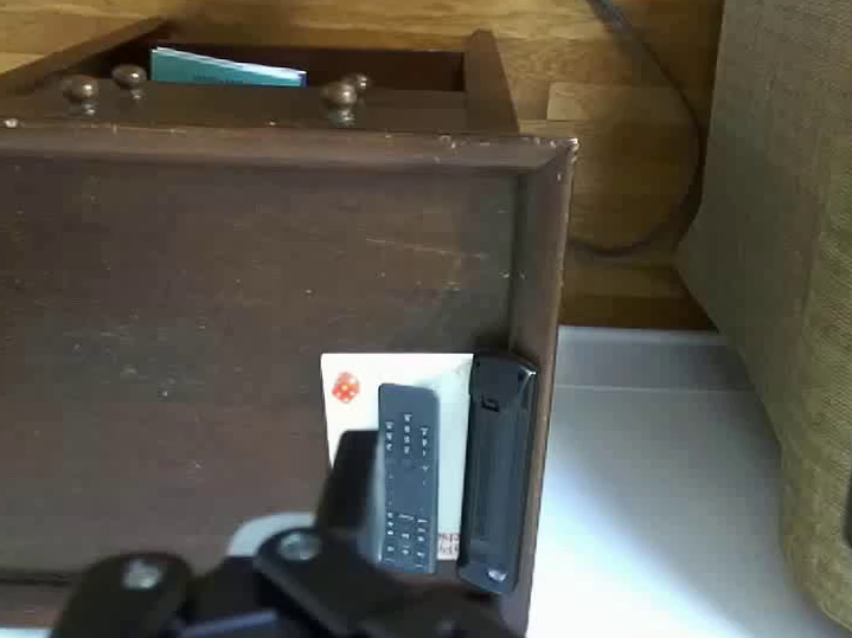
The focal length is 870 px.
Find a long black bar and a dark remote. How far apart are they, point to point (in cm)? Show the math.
Long black bar: pixel (500, 466), depth ≈ 63.1 cm
Dark remote: pixel (407, 478), depth ≈ 64.7 cm
Offset across the image ≈ 7.0 cm
Depth offset = 64.7 − 63.1 = 1.6 cm
Straight-line distance = √(offset across the image² + depth offset²) = √(7.0² + 1.6²) = 7.2 cm
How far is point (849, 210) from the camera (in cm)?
63.2
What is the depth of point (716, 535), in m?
0.896
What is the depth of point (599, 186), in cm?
127.4
